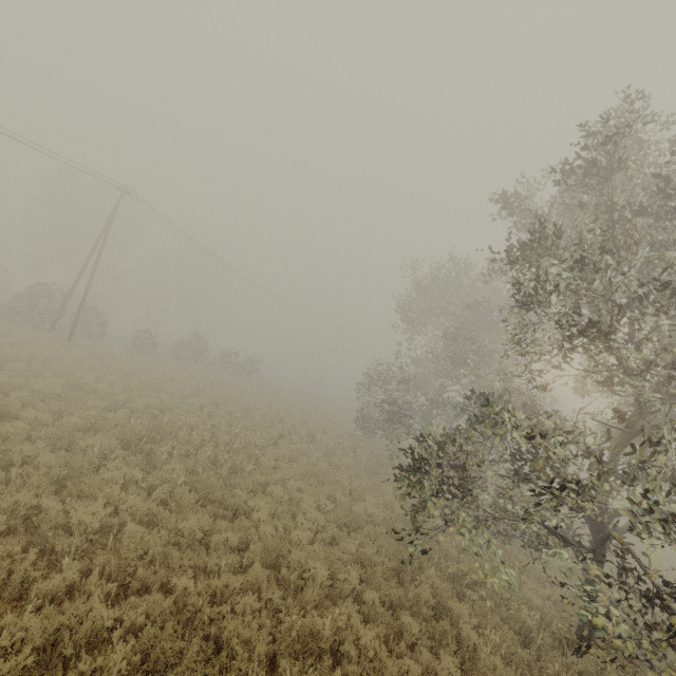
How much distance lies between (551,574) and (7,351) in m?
24.9

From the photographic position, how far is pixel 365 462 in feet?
60.7

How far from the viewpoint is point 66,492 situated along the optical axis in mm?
7594

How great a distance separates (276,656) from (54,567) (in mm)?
4156

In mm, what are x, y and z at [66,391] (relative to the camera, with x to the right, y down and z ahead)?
(-11209, 2198, 13930)

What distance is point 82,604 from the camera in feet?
16.6

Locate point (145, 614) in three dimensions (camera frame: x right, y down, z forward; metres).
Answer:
(-3.06, 4.38, 5.36)

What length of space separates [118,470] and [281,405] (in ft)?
59.6

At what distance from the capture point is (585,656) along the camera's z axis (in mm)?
7906

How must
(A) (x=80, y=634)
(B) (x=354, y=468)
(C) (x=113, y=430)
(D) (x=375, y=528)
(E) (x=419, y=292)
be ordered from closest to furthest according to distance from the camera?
(A) (x=80, y=634)
(D) (x=375, y=528)
(C) (x=113, y=430)
(B) (x=354, y=468)
(E) (x=419, y=292)

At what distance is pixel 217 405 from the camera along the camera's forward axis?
1953cm

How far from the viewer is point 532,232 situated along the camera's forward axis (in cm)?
645

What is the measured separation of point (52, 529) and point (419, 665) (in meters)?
7.19

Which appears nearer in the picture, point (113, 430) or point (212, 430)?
point (113, 430)

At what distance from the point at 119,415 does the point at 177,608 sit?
976cm

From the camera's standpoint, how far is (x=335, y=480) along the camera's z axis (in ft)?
48.2

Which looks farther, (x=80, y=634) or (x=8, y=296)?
(x=8, y=296)

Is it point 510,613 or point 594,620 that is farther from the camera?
point 510,613

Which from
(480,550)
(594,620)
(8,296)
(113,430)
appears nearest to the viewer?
(594,620)
